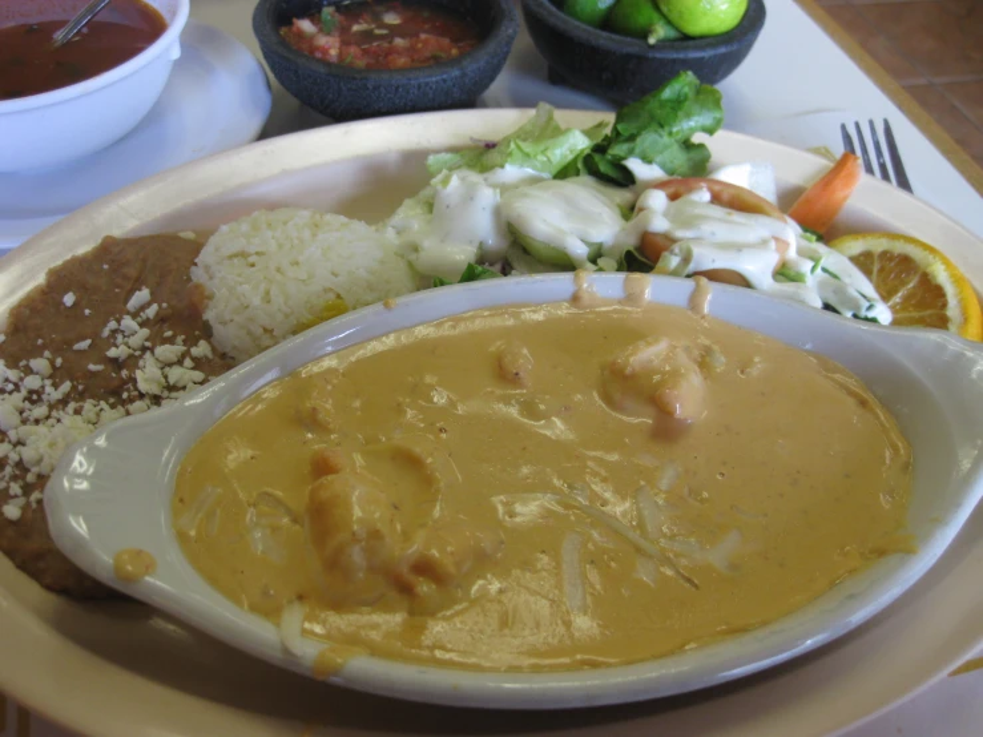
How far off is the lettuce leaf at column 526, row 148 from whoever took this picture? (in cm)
37.8 cm
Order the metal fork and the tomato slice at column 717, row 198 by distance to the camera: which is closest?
The tomato slice
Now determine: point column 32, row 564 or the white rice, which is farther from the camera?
The white rice
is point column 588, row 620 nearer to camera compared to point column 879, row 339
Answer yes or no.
Yes
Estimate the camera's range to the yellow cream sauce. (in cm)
26.5 cm
